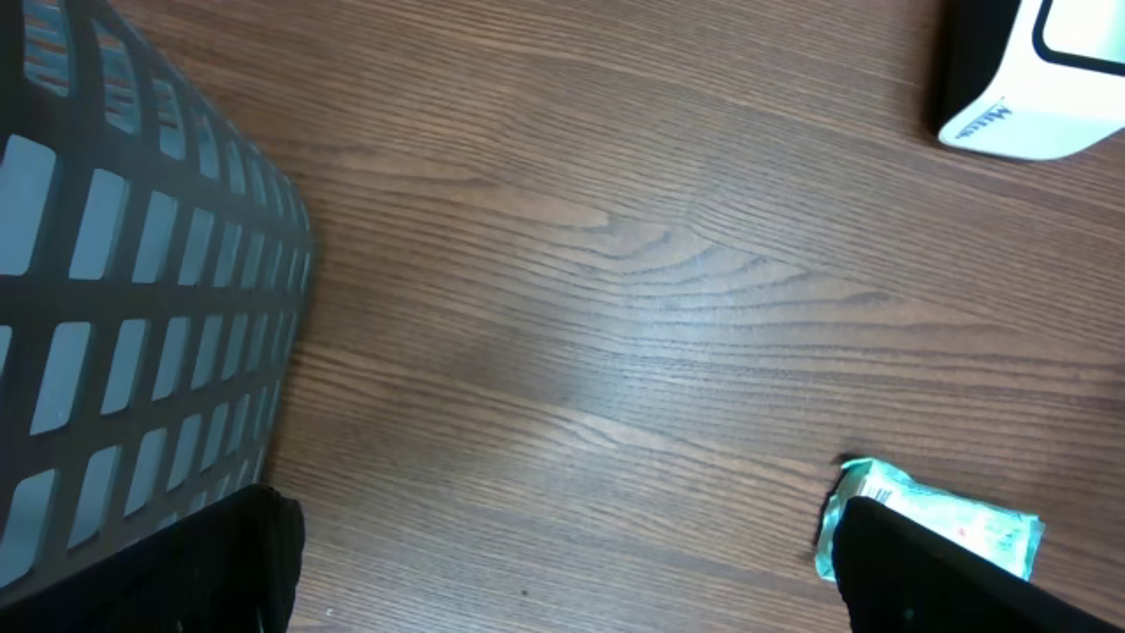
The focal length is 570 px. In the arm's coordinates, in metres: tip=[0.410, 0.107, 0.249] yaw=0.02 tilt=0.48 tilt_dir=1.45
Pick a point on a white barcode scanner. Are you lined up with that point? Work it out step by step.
White barcode scanner: at (1032, 106)
Where the gripper would land: (531, 381)
Error right in the image ≈ 0.271 m
Error up in the image ≈ 0.157 m
Image right, in the arm's axes = (cos(yaw), sin(yaw)) = (cos(0.02), sin(0.02)) = (1.000, 0.020)
Image up, in the arm's axes = (-sin(yaw), cos(yaw)) = (-0.020, 1.000)
Move = error right × image right + error up × image up = 0.271 × (1.000, 0.020) + 0.157 × (-0.020, 1.000) = (0.268, 0.162) m
Goal = tip + move = (0.410, 0.107) + (0.268, 0.162) = (0.678, 0.269) m
Distance to move = √(0.268² + 0.162²) = 0.313 m
Lined up (within 0.02 m)? 0.313 ≥ 0.02, so no
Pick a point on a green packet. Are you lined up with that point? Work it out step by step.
Green packet: at (997, 533)
Where the gripper would land: (531, 381)
Error right in the image ≈ 0.284 m
Error up in the image ≈ -0.090 m
Image right, in the arm's axes = (cos(yaw), sin(yaw)) = (cos(0.02), sin(0.02)) = (1.000, 0.020)
Image up, in the arm's axes = (-sin(yaw), cos(yaw)) = (-0.020, 1.000)
Move = error right × image right + error up × image up = 0.284 × (1.000, 0.020) + (-0.090) × (-0.020, 1.000) = (0.286, -0.084) m
Goal = tip + move = (0.410, 0.107) + (0.286, -0.084) = (0.696, 0.023) m
Distance to move = √(0.286² + (-0.084)²) = 0.298 m
Lined up (within 0.02 m)? 0.298 ≥ 0.02, so no
